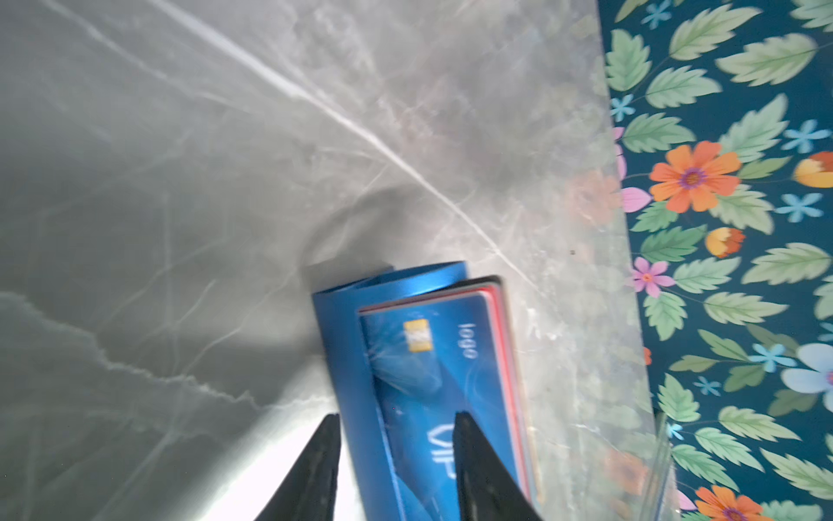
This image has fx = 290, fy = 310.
so is the small blue metal stand at pixel (337, 324) within 8.5 cm of the fingertips in a straight line or what? yes
With a reach of 5 cm from the fingertips, would the gripper be able to touch the blue chip card at pixel (428, 370) without moving the arm? yes
